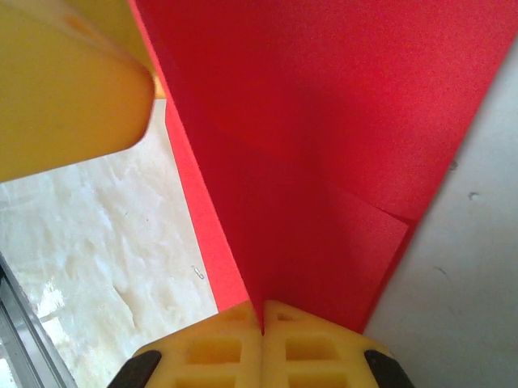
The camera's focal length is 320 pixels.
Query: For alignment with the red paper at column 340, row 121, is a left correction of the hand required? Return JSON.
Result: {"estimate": false}
